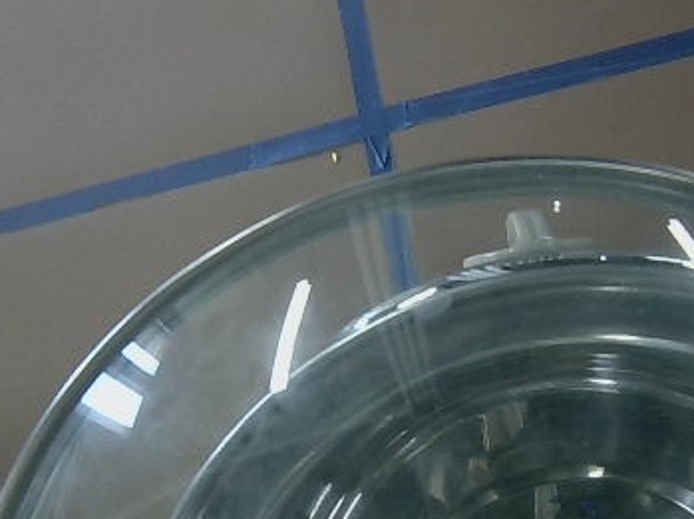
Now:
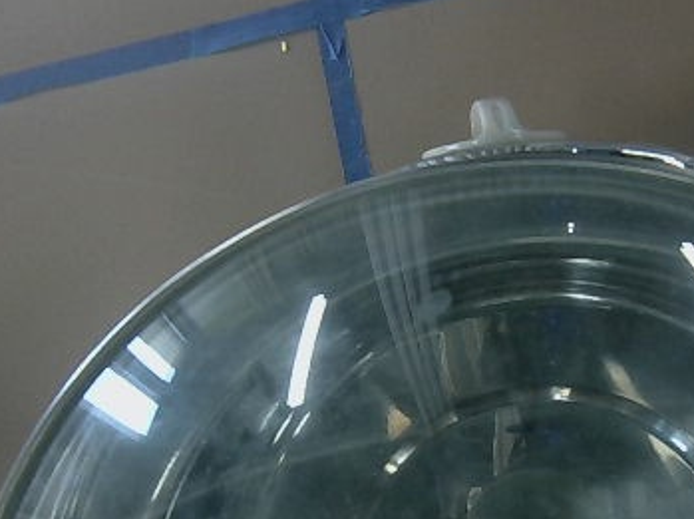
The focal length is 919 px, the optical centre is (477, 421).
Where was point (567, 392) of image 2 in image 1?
[601, 470]
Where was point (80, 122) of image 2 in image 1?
[151, 228]
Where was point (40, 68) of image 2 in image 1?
[116, 181]
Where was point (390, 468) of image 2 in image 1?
out of view
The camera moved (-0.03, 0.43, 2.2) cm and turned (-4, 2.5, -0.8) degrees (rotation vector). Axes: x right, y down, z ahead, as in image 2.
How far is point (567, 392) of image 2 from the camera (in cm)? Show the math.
Match in image 1: (601, 470)
Lens distortion: small
With the camera's turn undone = (601, 470) rotated by (4, -2.5, 0.8) degrees = (560, 407)
Shift in y = 407 − 392 = 15 px
Pixels from centre = 407 − 421 = -14 px
Depth = (focal length × move down − pixels from centre × move ahead) / shift = (919 × 0.43 − (-14) × 2.2) / 15 = (395.17 − (-30.8)) / 15 = 425.97 / 15 = 28.4 cm
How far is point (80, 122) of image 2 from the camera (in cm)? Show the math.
Match in image 1: (151, 228)
Lens distortion: small
With the camera's turn undone = (151, 228) rotated by (4, -2.5, 0.8) degrees = (102, 151)
Shift in y = 151 − 122 = 29 px
Pixels from centre = 151 − 421 = -270 px
Depth = (focal length × move down − pixels from centre × move ahead) / shift = (919 × 0.43 − (-270) × 2.2) / 29 = (395.17 − (-594)) / 29 = 989.17 / 29 = 34.1 cm
